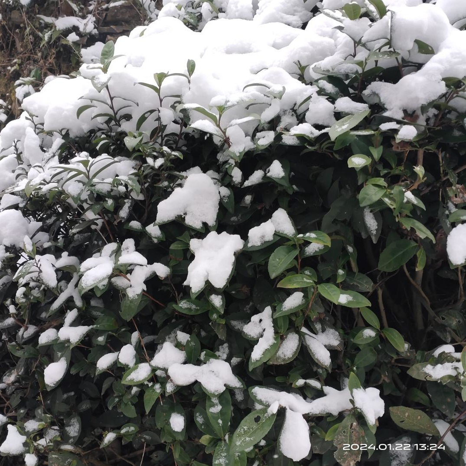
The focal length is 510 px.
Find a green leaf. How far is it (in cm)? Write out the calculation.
Position in the image: (413, 420)
Edges: (390, 410), (439, 434)
Apparent size = √((439 − 390)² + (434 − 410)²) = 55 px
Real size ≈ 8.9 cm
Distance from the camera = focal length × real size ÷ apparent size = 510 × 8.9 ÷ 55 = 82.5 cm
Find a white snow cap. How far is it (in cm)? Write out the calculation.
Position in the image: (205, 375)
Edges: (168, 371), (239, 380)
Apparent size = √((239 − 168)² + (380 − 371)²) = 72 px
Real size ≈ 11.7 cm
Distance from the camera = focal length × real size ÷ apparent size = 510 × 11.7 ÷ 72 = 82.9 cm
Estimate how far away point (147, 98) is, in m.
0.948
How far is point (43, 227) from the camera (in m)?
1.029
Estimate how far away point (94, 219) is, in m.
0.918
